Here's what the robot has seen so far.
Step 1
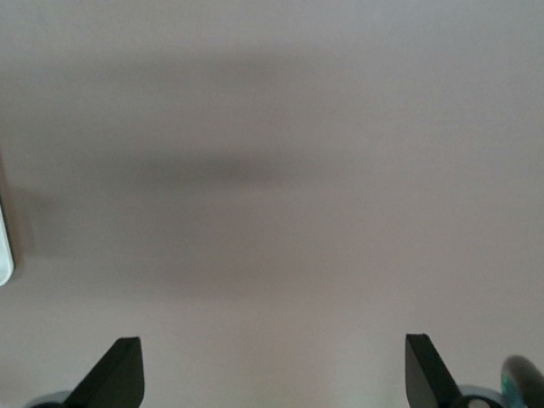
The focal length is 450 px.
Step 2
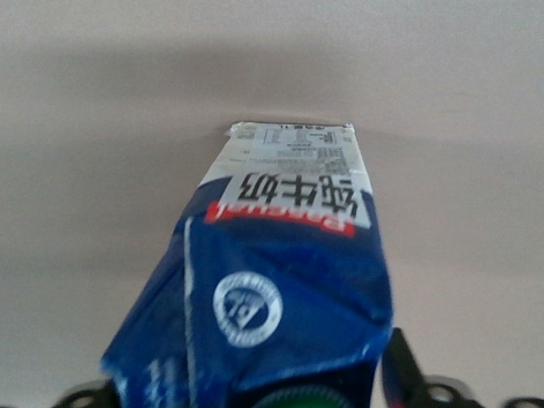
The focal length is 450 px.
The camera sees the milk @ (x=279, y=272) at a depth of 12 centimetres.
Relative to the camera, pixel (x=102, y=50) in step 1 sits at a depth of 47 centimetres.
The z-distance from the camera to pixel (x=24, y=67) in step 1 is 49 centimetres.
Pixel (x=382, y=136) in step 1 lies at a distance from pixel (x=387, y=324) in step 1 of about 25 centimetres.
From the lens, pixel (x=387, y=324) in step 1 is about 57 centimetres away.
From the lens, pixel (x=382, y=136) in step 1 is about 47 centimetres away.
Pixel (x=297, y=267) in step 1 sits 55 centimetres from the camera.
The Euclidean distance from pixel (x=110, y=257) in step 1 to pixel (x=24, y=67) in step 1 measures 24 centimetres.
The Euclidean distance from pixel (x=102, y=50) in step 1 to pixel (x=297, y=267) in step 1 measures 33 centimetres.
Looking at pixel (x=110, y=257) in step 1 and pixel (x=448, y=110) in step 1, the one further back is pixel (x=110, y=257) in step 1.
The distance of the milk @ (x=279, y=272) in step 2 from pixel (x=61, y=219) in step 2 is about 23 centimetres.
